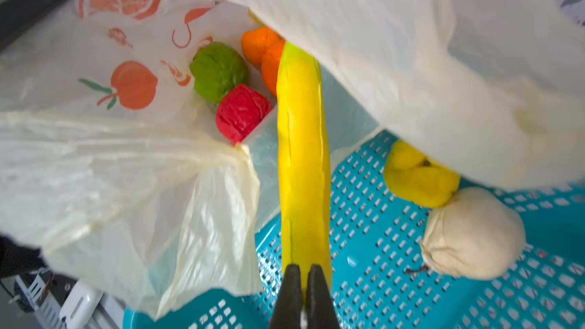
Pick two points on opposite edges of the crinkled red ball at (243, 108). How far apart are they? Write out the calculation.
True size ≈ 6.1 cm
Endpoints: (221, 132), (258, 92)
Apparent size = √((258 − 221)² + (132 − 92)²) = 54 px
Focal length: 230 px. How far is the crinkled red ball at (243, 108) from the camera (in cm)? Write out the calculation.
Depth = focal length × true size / apparent size = 230 × 6.1 / 54 = 26.0 cm
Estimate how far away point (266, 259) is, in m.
0.28
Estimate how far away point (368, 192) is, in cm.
26.9
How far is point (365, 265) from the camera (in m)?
0.26
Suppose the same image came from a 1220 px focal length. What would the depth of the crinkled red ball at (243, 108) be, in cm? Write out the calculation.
Depth = focal length × true size / apparent size = 1220 × 6.1 / 54 = 137.8 cm
